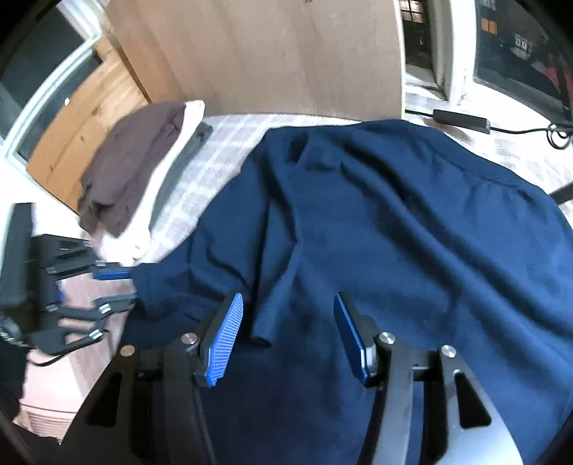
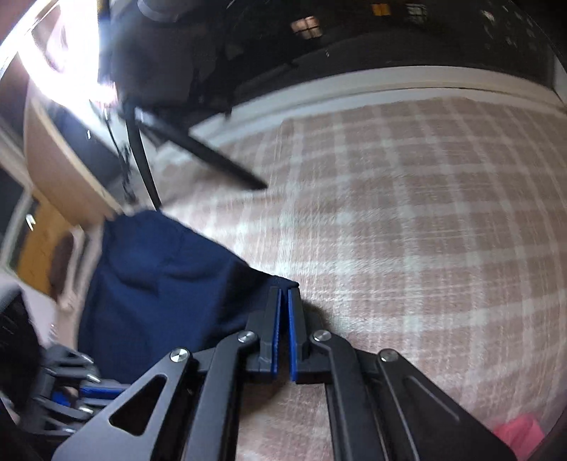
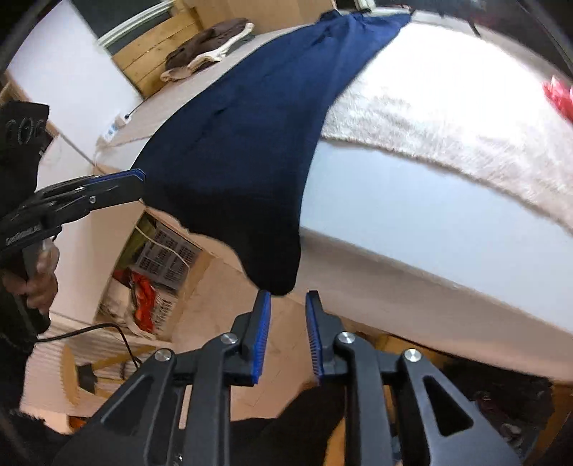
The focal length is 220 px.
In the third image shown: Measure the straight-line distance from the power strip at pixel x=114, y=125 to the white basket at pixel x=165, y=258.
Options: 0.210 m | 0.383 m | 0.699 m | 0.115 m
0.699 m
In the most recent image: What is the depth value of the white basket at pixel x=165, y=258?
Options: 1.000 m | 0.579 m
1.000 m
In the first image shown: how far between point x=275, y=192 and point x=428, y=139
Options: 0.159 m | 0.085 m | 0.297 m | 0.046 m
0.159 m
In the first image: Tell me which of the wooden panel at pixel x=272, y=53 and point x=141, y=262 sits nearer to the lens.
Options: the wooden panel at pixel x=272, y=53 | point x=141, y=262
the wooden panel at pixel x=272, y=53
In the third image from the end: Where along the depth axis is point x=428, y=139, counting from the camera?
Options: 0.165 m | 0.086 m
0.165 m
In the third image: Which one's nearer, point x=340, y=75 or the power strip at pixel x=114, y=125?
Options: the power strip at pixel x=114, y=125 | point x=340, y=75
point x=340, y=75
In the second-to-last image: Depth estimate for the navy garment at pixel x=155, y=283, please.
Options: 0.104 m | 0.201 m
0.201 m
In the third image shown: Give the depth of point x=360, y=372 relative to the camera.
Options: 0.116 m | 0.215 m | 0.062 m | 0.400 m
0.062 m
